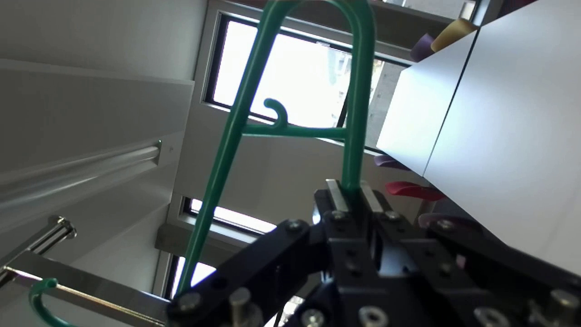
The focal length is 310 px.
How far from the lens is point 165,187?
2.58 m

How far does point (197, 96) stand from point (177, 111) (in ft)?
4.11

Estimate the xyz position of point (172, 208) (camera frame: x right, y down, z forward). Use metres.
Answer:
(-1.420, 0.570, 3.885)

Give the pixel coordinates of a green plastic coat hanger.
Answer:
(360, 105)

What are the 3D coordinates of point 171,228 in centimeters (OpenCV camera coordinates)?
(-140.7, 80.6, 382.0)

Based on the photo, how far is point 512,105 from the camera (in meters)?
1.02

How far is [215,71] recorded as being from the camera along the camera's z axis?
3.61 m

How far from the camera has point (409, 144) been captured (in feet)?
6.61

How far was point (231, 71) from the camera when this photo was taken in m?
3.64

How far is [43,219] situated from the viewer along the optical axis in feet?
4.67

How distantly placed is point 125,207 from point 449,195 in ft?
6.29

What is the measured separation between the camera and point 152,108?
202.8 cm

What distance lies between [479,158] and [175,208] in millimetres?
3501

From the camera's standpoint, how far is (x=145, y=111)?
196.4 cm

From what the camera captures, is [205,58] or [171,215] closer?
[205,58]

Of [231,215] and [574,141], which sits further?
[231,215]

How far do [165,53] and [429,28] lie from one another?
252.1cm

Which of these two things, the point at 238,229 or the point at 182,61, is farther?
the point at 238,229
